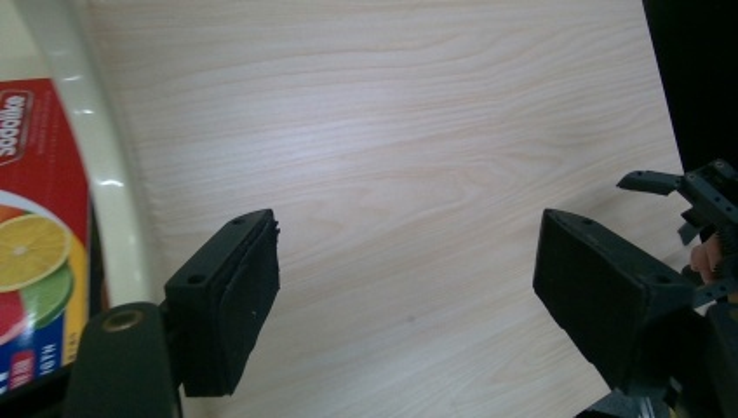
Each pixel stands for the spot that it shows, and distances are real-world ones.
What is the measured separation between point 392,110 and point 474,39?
0.376 ft

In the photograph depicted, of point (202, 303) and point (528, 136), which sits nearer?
point (202, 303)

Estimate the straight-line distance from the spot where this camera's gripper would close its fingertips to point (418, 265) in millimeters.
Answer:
200

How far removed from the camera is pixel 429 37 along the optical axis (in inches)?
12.81

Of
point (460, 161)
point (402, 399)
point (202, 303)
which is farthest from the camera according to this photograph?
point (460, 161)

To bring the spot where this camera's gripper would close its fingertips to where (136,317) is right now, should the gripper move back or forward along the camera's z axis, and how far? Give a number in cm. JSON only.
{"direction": "back", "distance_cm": 5.1}

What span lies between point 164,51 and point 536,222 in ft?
1.102

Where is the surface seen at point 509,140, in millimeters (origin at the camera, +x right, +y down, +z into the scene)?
(132, -63, 351)

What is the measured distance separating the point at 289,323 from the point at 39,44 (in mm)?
211

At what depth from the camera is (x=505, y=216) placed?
13.53 inches

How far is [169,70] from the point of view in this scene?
0.247 m

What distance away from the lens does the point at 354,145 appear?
0.960ft

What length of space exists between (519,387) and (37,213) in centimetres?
36.3

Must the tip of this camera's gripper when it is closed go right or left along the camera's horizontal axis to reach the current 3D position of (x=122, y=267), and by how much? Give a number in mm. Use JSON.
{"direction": "left", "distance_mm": 80}

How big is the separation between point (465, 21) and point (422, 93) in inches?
3.45

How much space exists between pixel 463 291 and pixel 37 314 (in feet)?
0.912

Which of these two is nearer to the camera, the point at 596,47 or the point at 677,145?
the point at 596,47

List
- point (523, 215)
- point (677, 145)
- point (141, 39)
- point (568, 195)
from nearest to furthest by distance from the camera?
point (141, 39) < point (523, 215) < point (568, 195) < point (677, 145)

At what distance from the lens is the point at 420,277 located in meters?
0.306

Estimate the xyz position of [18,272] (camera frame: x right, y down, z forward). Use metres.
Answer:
(-0.115, 0.021, 0.124)

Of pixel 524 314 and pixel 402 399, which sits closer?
pixel 402 399

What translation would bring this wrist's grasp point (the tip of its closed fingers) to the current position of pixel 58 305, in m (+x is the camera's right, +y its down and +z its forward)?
(-0.111, 0.025, 0.009)

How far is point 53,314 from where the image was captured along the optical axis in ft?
0.392

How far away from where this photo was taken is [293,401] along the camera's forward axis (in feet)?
0.859

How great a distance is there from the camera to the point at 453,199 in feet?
1.060

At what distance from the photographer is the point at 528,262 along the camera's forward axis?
0.350 metres

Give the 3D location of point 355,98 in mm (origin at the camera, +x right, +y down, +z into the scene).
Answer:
(-9, -86, 296)
